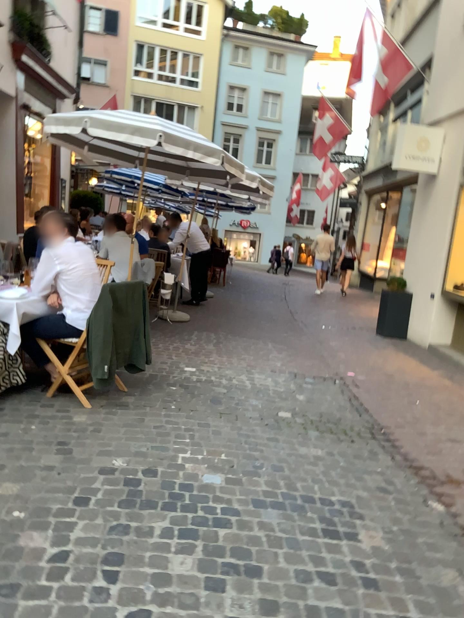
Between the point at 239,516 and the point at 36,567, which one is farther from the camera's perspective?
the point at 239,516

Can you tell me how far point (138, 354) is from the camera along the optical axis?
13.2 feet

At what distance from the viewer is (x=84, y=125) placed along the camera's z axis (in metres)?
4.36

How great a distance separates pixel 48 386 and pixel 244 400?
1493mm

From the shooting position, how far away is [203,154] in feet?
14.8

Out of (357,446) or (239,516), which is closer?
(239,516)

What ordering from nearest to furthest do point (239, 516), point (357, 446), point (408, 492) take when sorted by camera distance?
point (239, 516), point (408, 492), point (357, 446)

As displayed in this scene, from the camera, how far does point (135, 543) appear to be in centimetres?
215

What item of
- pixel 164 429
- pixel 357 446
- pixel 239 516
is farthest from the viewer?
pixel 357 446

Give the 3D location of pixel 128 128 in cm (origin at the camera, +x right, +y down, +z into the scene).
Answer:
(-85, -144, 426)

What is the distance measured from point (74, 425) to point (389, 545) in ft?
6.39

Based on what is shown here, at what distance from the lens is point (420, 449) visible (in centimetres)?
364

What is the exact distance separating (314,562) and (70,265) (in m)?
2.56

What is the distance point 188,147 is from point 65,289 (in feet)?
5.39

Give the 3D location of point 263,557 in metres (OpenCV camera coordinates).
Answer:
(0.14, 1.08, 2.17)

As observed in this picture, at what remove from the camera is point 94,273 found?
3.86 m

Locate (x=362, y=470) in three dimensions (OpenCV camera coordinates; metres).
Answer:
(0.81, 1.04, 3.18)

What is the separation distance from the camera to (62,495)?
244cm

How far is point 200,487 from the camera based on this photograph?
8.73ft

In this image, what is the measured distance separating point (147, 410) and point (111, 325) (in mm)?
650

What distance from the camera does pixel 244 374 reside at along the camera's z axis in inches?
191

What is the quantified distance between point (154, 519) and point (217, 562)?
38 cm

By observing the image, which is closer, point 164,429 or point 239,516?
point 239,516
